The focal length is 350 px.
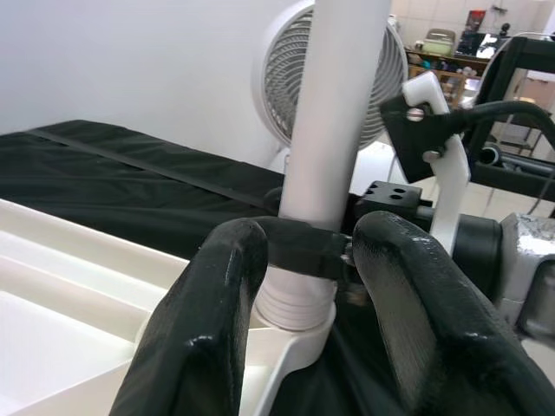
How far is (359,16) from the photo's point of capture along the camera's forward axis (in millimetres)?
160

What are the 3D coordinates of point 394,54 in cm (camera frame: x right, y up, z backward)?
(17.8, 23.4, -52.9)

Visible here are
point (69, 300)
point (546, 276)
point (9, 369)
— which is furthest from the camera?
point (69, 300)

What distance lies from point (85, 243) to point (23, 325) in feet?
0.23

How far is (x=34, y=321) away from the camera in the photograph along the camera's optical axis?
230 mm

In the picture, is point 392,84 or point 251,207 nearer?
point 251,207

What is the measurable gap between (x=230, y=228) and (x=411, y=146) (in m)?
0.12

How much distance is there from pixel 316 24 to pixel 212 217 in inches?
9.35

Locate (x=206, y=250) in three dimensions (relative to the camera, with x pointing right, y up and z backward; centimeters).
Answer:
(-1.6, -1.0, -7.5)

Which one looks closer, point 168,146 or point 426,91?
point 426,91

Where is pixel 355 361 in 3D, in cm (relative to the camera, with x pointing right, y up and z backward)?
(5.3, -10.9, -23.8)

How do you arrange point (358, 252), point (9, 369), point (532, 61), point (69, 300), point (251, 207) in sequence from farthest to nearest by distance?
point (532, 61) → point (251, 207) → point (69, 300) → point (9, 369) → point (358, 252)

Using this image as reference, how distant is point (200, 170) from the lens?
0.47m

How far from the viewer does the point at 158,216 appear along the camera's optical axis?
1.158ft

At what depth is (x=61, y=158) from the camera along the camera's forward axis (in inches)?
17.54

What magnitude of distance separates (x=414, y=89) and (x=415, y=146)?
0.03 m

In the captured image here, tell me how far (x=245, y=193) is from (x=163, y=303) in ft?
1.20

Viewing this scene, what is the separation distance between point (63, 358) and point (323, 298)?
163 millimetres

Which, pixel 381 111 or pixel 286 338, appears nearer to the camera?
pixel 381 111

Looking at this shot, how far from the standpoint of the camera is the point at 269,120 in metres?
0.57

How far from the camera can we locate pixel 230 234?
8.3 cm

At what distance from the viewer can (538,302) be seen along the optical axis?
0.16m

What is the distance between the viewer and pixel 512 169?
0.77m
